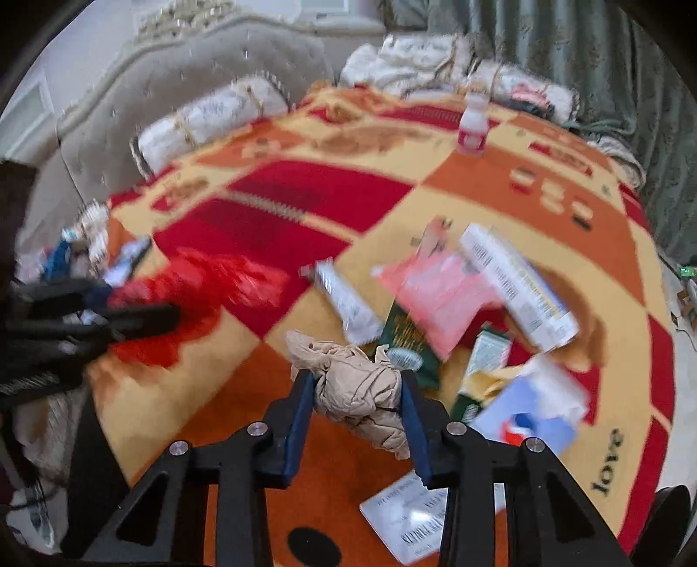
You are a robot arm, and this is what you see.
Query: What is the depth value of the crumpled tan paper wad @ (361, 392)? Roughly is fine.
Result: ~9cm
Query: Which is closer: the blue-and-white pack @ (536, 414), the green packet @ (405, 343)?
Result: the blue-and-white pack
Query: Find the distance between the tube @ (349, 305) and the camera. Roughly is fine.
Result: ~19cm
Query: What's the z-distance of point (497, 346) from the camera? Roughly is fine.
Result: ~15cm
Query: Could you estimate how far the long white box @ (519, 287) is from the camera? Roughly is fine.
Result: ~18cm
